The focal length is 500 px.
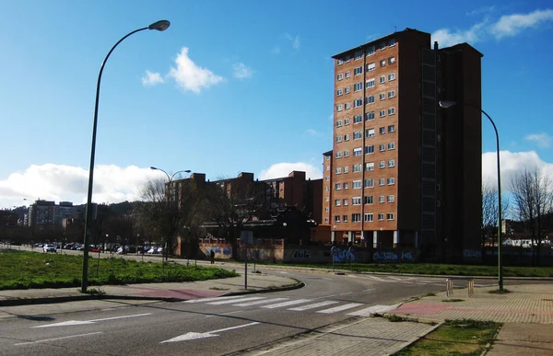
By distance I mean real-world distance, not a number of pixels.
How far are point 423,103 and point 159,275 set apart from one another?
61870 millimetres

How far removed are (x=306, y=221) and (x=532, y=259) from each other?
35882 millimetres

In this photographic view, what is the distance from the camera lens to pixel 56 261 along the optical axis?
39.3m

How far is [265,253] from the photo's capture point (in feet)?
199

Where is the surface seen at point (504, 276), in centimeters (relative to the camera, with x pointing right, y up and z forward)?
(1783, -771, 3881)

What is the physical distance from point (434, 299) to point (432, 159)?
61447mm

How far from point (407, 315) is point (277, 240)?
45.6 metres

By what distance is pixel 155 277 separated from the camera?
24.1 m

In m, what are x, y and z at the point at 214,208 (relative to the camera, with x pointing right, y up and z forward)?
(-8.50, -4.16, 67.88)

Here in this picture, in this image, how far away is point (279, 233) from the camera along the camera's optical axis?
64.7m

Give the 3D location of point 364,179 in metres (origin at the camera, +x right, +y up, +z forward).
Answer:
(13.86, -0.29, 78.19)

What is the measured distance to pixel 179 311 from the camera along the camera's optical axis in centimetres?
1420

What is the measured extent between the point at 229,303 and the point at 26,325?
7222mm

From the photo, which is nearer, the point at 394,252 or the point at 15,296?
the point at 15,296

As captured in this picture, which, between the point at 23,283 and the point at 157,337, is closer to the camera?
the point at 157,337

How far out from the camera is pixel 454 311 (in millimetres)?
15289

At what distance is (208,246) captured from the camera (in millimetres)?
74250

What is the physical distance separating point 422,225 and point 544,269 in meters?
26.3

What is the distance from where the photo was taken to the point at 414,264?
58656 mm

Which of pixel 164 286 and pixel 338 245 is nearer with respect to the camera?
pixel 164 286

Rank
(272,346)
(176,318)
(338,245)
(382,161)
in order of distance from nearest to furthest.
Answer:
1. (272,346)
2. (176,318)
3. (338,245)
4. (382,161)

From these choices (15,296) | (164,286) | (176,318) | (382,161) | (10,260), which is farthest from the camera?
(382,161)

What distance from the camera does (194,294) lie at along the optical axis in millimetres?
18781
